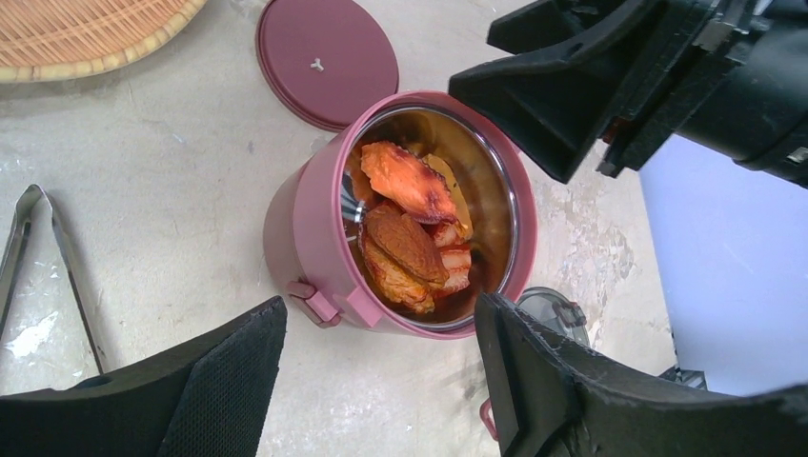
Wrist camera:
The estimated length of the food at pixel 405,180 is 0.076 m.
Measured in 3D, the distance from the orange woven tray at pixel 69,38 to the dark-red disc lid at pixel 327,56 is 0.189 m.
